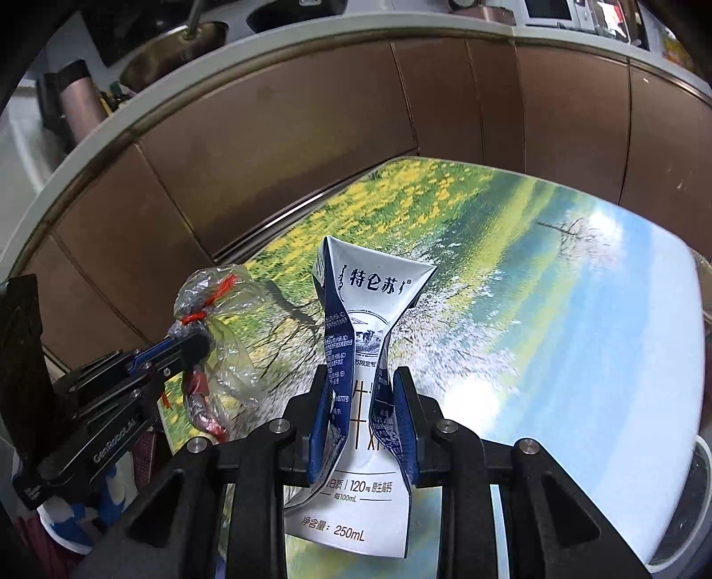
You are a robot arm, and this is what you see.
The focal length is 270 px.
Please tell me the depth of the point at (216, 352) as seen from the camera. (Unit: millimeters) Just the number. 174
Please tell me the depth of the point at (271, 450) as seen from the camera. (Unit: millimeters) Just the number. 64
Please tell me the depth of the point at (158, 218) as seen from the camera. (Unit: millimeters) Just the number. 402
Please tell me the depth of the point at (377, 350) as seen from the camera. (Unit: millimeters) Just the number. 104
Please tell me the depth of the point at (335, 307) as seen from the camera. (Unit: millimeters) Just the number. 110
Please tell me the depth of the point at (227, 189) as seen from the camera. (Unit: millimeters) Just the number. 458
